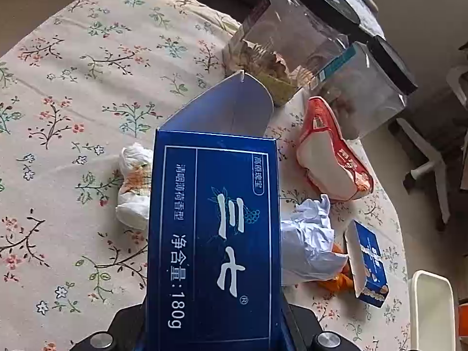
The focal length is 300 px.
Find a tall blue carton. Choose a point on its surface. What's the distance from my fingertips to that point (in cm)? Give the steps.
Where the fingertips would meet: at (214, 289), depth: about 13.1 cm
Tall blue carton: at (214, 227), depth: about 8.6 cm
Forward = object depth - fingertip depth = 8.6 - 13.1 = -4.5 cm
Right of the fingertips: about 0.0 cm
Down from the fingertips: about -3.0 cm
Distance = sqrt(forward^2 + right^2 + down^2) = sqrt((-4.5)^2 + 0.0^2 + (-3.0)^2) = 5.4 cm
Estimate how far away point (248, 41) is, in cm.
32.0
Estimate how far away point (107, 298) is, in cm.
20.5
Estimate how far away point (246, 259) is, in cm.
8.6
